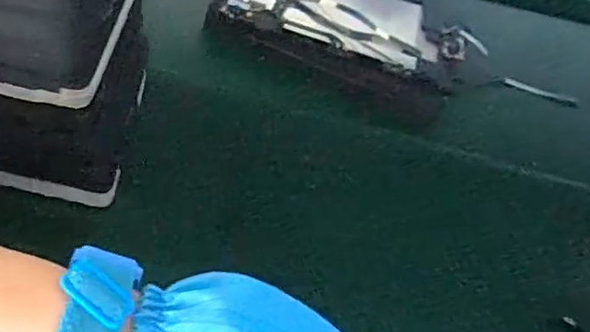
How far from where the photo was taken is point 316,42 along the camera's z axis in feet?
1.952

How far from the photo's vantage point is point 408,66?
608 mm

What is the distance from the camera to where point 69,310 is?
0.184 m

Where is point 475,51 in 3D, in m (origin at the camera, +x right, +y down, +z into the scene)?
(0.176, -0.122, 0.665)

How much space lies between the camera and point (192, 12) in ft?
1.969

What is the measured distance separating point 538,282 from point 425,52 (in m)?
0.238

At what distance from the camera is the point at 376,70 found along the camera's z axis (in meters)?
0.583

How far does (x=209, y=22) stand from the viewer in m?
0.585

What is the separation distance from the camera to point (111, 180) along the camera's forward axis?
0.412m

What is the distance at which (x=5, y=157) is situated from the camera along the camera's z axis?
1.226 ft

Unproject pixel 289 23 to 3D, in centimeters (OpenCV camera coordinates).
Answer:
(-0.9, -14.6, 60.4)

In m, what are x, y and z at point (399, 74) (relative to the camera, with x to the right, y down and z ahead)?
(0.091, -0.089, 0.591)

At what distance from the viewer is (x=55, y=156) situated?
390 millimetres
